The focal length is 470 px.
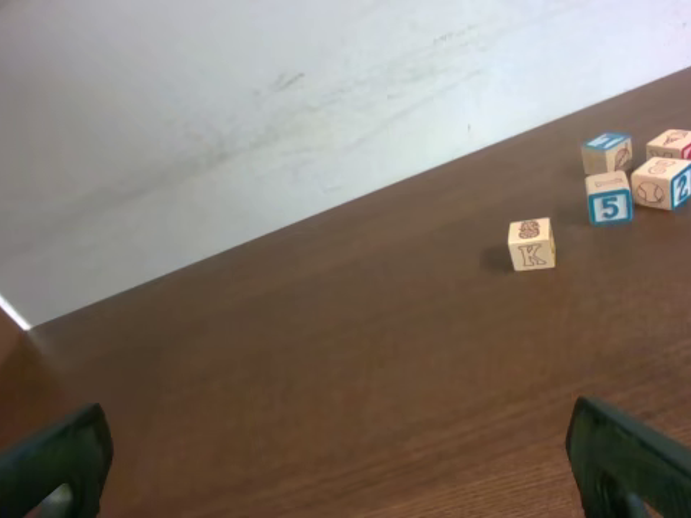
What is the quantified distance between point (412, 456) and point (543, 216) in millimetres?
261

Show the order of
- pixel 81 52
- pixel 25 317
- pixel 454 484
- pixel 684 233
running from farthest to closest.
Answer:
pixel 25 317 > pixel 81 52 > pixel 684 233 > pixel 454 484

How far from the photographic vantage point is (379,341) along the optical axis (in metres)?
0.377

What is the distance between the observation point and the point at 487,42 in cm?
53.9

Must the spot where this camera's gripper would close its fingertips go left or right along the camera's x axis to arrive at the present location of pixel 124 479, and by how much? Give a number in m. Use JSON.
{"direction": "left", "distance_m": 0.170}

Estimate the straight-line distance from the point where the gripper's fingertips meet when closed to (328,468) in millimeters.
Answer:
223

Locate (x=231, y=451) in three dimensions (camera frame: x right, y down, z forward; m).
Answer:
(-0.084, 0.141, 0.340)

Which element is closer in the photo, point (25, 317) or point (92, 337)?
point (92, 337)

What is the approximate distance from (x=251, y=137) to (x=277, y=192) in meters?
0.078

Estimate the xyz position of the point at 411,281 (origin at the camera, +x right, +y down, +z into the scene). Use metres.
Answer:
(0.060, 0.020, 0.427)

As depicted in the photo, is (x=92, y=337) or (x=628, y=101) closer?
(x=628, y=101)

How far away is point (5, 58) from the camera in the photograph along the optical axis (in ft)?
1.726

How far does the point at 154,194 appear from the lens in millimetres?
612

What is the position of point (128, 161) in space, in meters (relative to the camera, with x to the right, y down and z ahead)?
(-0.275, -0.123, 0.589)

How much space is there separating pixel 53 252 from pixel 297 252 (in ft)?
1.183

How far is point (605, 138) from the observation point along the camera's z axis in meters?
0.438

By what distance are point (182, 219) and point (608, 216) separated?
503 mm

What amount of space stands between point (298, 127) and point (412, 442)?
0.413 meters

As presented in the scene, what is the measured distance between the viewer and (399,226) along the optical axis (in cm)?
52.1

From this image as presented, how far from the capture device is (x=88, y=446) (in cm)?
8.6

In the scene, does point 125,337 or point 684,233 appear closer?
point 684,233

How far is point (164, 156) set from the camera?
58.8 centimetres

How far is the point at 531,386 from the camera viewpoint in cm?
28.8

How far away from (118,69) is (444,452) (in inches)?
20.88

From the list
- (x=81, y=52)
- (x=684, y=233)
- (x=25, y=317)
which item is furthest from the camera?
(x=25, y=317)

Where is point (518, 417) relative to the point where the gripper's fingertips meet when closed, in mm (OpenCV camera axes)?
(103, 59, 177)

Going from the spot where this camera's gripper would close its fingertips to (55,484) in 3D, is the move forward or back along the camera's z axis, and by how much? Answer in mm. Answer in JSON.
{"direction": "back", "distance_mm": 19}
